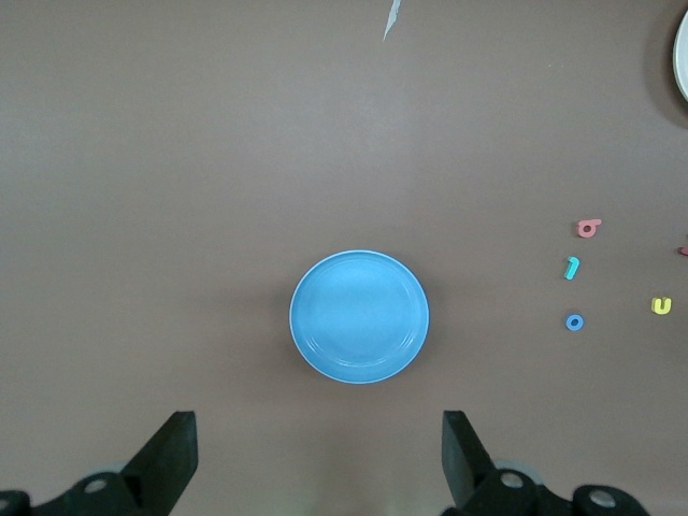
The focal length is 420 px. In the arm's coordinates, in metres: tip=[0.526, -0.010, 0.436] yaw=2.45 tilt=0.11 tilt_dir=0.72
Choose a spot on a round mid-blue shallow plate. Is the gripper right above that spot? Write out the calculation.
Round mid-blue shallow plate: pixel (359, 314)
Spot straight below the gripper: (345, 245)
Offset right in the picture ≈ 0.019 m
Offset up in the picture ≈ -0.101 m
Picture right, in the arm's axes = (cos(yaw), sin(yaw)) = (cos(2.45), sin(2.45)) = (-0.770, 0.638)
Picture up, in the arm's axes = (-sin(yaw), cos(yaw)) = (-0.638, -0.770)
Move = offset right · picture right + offset up · picture up = 0.019 · (-0.770, 0.638) + (-0.101) · (-0.638, -0.770) = (0.050, 0.090) m
Target = tip + move = (0.526, -0.010) + (0.050, 0.090) = (0.576, 0.080) m
Length of the move = √(0.050² + 0.090²) = 0.103 m
Lined up (within 0.02 m)? 0.103 ≥ 0.02, so no
